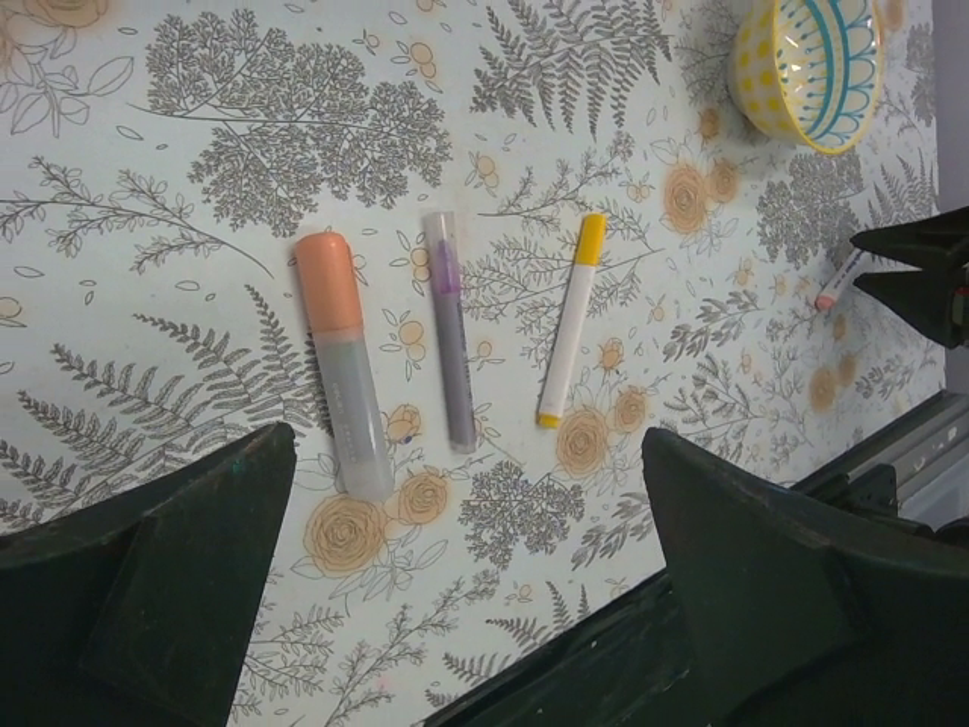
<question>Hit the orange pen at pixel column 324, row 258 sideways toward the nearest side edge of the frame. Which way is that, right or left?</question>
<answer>Left</answer>
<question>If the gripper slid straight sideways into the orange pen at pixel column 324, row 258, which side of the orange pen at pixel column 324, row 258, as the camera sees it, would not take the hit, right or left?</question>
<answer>Left</answer>
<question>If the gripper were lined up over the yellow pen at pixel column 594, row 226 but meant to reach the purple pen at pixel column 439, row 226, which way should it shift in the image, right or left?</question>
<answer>Left</answer>
